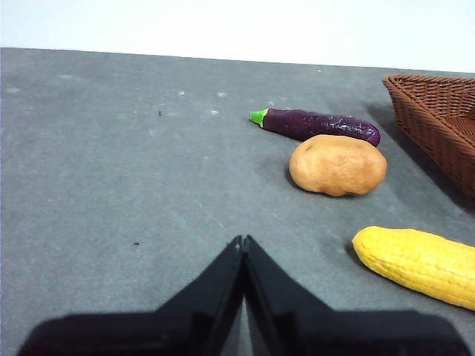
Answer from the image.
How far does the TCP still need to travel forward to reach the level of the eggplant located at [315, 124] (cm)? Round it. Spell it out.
Thirty centimetres.
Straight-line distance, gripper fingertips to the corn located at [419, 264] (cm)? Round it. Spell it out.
Sixteen centimetres.
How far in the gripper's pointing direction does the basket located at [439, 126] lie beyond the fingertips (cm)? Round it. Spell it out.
Twenty-five centimetres.
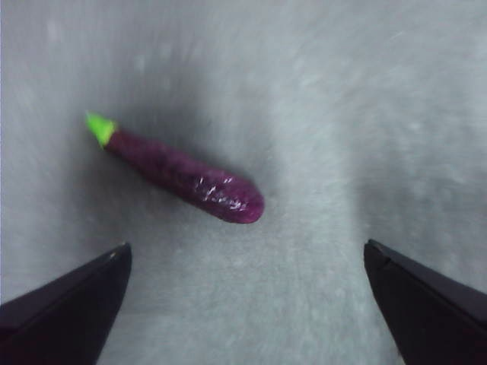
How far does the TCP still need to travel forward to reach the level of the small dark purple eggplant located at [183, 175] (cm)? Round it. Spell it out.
Seventeen centimetres.
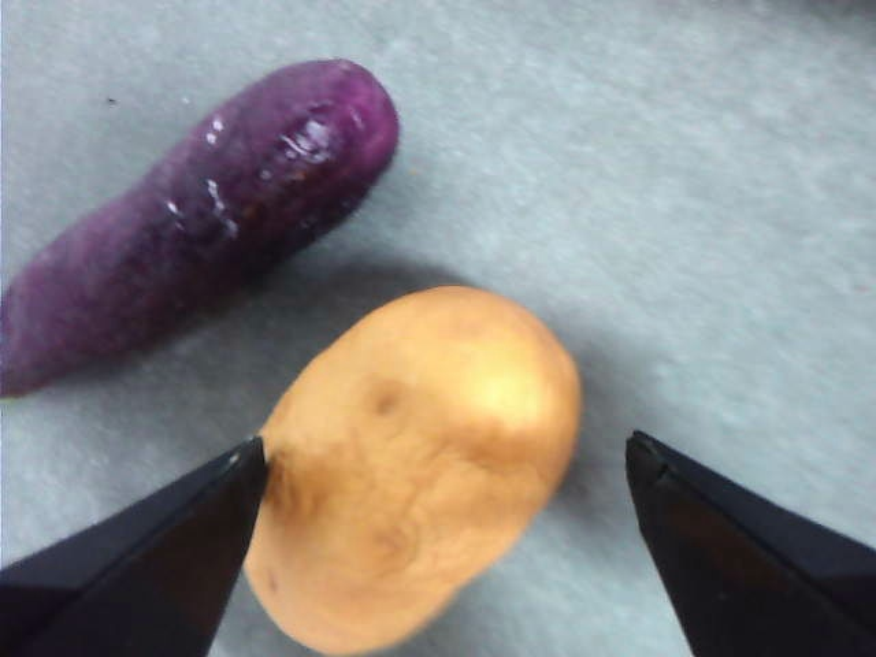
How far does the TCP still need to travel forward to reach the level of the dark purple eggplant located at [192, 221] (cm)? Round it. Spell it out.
Five centimetres.
